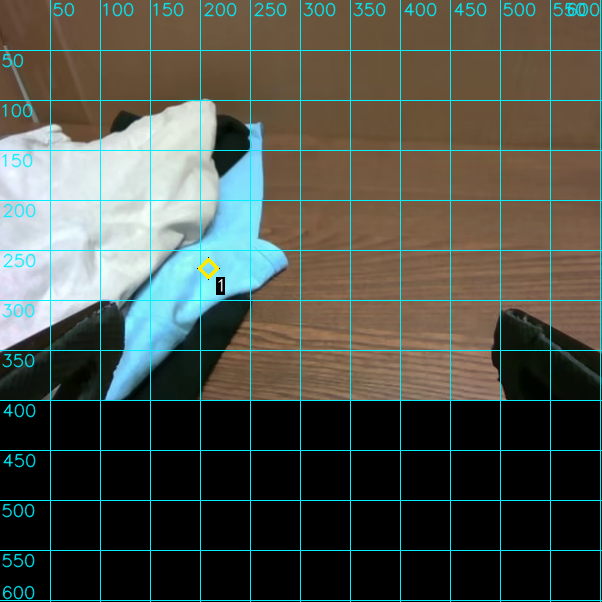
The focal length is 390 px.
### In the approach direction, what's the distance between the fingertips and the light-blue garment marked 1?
about 18.5 centimeters

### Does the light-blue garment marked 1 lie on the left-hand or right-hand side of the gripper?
left

